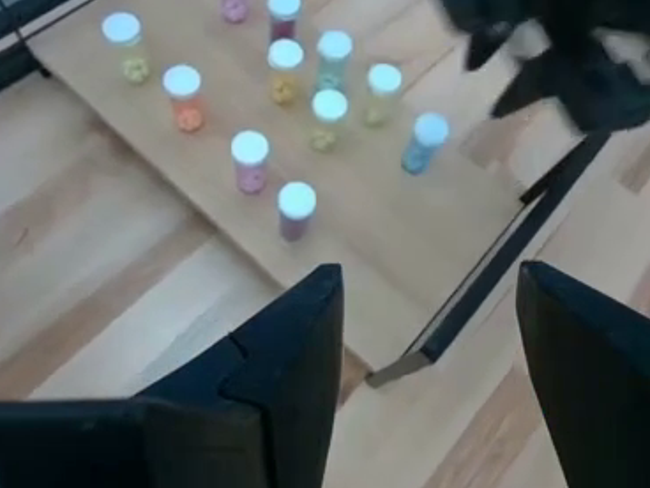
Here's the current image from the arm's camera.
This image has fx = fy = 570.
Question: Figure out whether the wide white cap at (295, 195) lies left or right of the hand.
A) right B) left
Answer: B) left

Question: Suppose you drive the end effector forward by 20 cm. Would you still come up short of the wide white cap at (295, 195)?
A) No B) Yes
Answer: B) Yes

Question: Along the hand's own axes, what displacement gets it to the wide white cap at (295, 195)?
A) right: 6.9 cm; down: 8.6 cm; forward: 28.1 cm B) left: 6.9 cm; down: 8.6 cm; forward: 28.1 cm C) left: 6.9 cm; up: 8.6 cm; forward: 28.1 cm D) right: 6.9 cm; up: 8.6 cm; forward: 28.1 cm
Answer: B) left: 6.9 cm; down: 8.6 cm; forward: 28.1 cm

